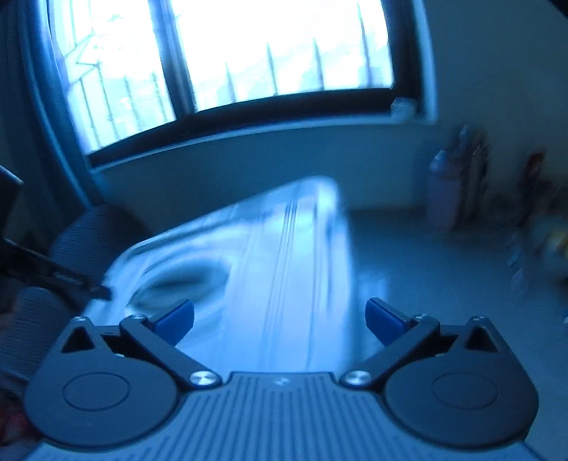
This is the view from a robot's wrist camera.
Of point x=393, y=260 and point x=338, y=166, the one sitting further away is point x=338, y=166.
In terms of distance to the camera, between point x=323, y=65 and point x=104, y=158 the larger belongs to point x=104, y=158.
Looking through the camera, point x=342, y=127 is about 0.544 m away.
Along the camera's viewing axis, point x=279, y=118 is 0.662 m out.
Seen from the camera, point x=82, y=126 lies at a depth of 0.788 m.
